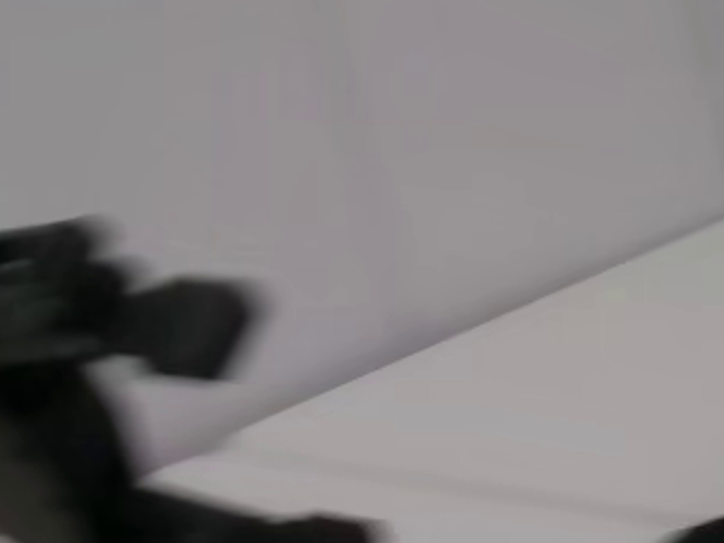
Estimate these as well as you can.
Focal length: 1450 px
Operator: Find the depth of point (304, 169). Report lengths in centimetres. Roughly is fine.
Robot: The range from the camera to point (304, 169) is 94 cm.
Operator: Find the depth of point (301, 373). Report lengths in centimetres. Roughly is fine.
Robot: The range from the camera to point (301, 373) is 94 cm.
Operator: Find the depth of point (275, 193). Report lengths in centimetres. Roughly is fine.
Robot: The range from the camera to point (275, 193) is 93 cm.
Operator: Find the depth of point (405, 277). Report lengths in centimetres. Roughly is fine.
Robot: The range from the camera to point (405, 277) is 99 cm.
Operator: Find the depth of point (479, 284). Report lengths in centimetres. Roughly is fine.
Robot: The range from the camera to point (479, 284) is 102 cm.
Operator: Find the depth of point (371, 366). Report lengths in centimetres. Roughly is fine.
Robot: The range from the camera to point (371, 366) is 97 cm.
